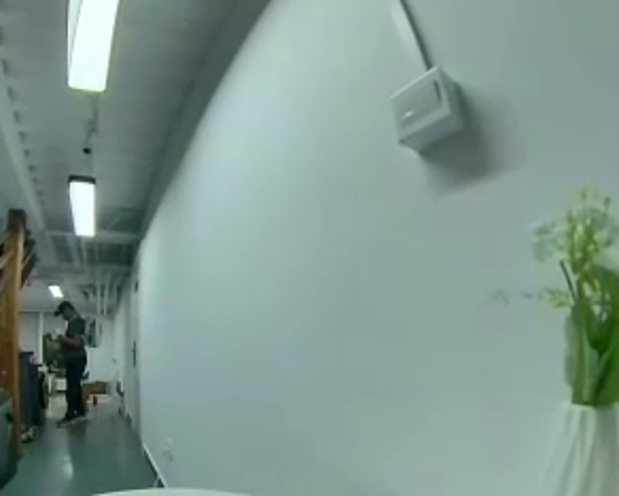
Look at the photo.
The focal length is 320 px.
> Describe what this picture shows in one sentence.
A long pale wall runs beside an indoor corridor with ceiling lights and a person standing at the far end, while a white vase of flowers stands at the right edge.
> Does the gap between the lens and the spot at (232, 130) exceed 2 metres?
nope
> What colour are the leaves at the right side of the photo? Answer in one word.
Green
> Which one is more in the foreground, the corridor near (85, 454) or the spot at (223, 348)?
the spot at (223, 348)
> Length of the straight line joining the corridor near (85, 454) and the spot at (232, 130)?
about 3.054 metres
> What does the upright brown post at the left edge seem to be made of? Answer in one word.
Wood
